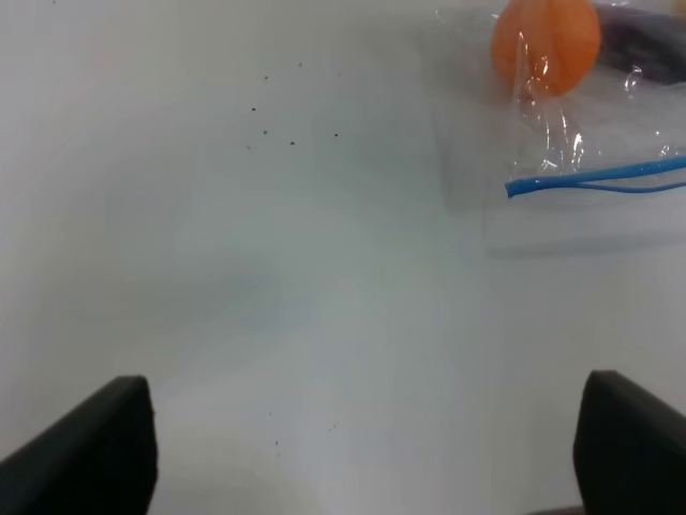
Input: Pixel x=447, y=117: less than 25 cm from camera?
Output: no
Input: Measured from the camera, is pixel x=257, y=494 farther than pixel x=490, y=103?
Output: no
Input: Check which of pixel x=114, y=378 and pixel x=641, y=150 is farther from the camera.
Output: pixel x=641, y=150
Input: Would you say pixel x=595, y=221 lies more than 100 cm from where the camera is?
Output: no
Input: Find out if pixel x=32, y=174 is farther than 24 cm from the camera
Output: yes
